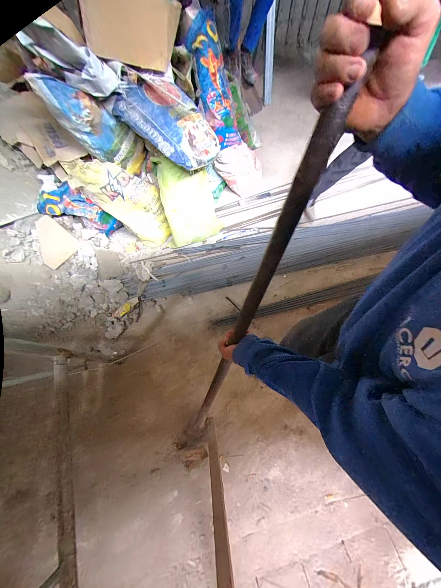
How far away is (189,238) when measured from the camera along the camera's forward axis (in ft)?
4.844

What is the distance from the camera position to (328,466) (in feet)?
3.308

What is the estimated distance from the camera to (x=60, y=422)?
113.2 centimetres

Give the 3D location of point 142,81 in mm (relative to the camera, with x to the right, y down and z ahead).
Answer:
(-371, -1005, 1004)

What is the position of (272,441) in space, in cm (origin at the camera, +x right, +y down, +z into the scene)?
(26.1, 74.4, 107.1)

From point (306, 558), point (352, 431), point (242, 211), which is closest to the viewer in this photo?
point (352, 431)

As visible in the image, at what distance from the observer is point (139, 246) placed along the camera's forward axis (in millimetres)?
1516

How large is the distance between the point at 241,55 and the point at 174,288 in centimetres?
223.2

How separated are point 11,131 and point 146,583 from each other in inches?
89.62

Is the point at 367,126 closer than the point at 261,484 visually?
Yes

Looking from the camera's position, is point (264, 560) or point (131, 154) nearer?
point (264, 560)

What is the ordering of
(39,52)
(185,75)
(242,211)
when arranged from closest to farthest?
(39,52) → (185,75) → (242,211)

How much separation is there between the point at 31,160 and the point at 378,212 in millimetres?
2314

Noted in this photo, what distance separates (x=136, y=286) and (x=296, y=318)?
102.7cm

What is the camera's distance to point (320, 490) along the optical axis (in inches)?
38.91

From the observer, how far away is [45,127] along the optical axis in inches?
46.34

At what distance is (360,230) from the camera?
151.1 cm

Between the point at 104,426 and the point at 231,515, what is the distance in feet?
2.465

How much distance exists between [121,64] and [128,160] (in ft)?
1.264

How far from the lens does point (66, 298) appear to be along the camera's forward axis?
4.357 ft

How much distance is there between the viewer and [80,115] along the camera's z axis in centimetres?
97.1

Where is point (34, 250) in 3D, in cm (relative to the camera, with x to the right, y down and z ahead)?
(-107.8, -25.1, 122.6)

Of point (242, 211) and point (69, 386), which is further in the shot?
point (242, 211)
